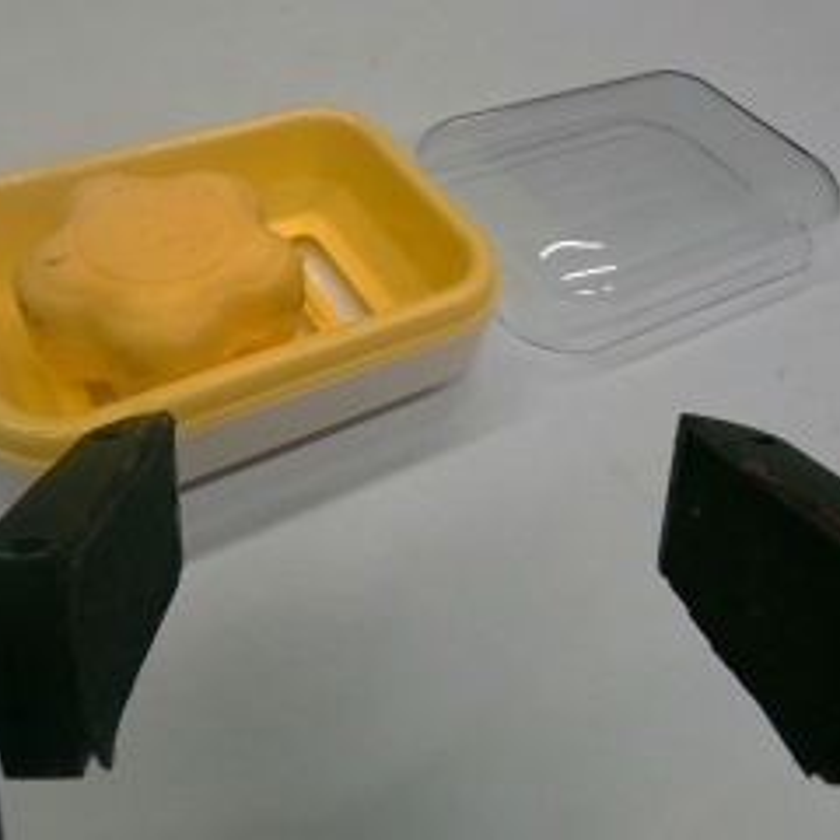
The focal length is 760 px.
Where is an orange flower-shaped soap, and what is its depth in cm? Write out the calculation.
Pixel: (152, 271)
Opposite edges: (31, 316), (276, 231)
Size in pixels = √((276 - 31)² + (316 - 231)²) = 259 px
Actual size ≈ 5.7 cm
Depth = focal length × actual size / size in pixels = 760 × 5.7 / 259 = 16.7 cm
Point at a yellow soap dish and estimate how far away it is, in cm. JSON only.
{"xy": [397, 218], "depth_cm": 21.5}
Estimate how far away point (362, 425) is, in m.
0.201
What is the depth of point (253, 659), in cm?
16.1
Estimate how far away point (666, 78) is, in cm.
33.1
